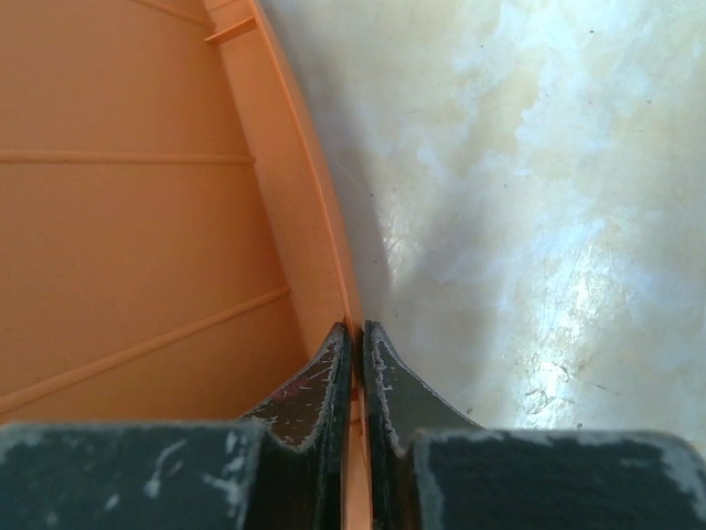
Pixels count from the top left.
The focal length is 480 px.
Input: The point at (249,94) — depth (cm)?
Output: 16.5 centimeters
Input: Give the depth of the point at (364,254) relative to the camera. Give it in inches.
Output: 6.5 inches
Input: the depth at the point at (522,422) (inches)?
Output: 6.2 inches
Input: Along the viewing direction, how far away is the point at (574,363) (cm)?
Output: 15.1 centimeters
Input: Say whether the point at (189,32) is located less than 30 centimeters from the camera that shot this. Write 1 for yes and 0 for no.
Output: 1
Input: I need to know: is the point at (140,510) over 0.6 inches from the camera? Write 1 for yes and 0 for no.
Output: 1
